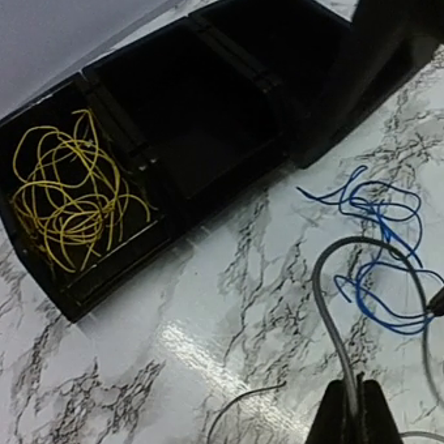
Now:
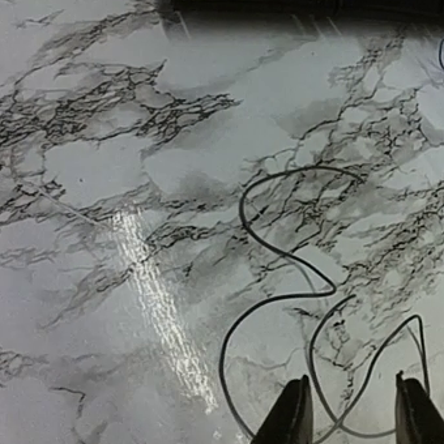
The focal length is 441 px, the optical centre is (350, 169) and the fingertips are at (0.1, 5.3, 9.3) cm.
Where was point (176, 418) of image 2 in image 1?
out of view
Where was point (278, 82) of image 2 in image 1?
[183, 323]
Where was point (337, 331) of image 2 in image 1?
out of view
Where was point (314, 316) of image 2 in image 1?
out of view
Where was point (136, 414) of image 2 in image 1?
out of view
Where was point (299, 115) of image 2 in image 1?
[212, 344]
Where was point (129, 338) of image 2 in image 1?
out of view
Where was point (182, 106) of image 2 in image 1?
[128, 391]
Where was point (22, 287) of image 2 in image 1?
out of view
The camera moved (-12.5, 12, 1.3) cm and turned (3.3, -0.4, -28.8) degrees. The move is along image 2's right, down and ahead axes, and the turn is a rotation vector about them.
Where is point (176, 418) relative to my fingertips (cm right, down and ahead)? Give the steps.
Same point in image 1: out of view, so can't triangulate
Depth ≈ 17.1 cm
Right of the camera ≈ -8.0 cm
Down from the camera ≈ 11.5 cm
Offset = (right, down, depth) − fingertips = (-8.0, 11.5, 17.1) − (0.1, 5.3, 9.3) = (-8.1, 6.2, 7.8) cm
Between the fingers? no
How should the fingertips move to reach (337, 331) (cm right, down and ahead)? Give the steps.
Same point in image 1: out of view, so can't triangulate
Depth ≈ 22.6 cm
Right of the camera ≈ -0.7 cm
Down from the camera ≈ 8.7 cm
Offset = (right, down, depth) − fingertips = (-0.7, 8.7, 22.6) − (0.1, 5.3, 9.3) = (-0.8, 3.4, 13.3) cm
Between the fingers? no
